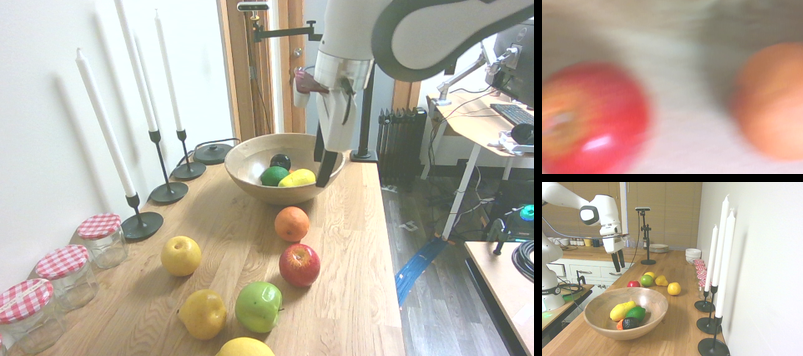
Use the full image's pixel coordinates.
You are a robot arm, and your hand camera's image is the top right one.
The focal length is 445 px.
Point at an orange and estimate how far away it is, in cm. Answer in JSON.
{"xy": [791, 100], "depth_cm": 26.9}
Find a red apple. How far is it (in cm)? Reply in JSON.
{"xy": [587, 122], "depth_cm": 26.1}
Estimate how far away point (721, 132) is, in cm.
32.6
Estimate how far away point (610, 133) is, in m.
0.264
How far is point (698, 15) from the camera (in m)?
0.343
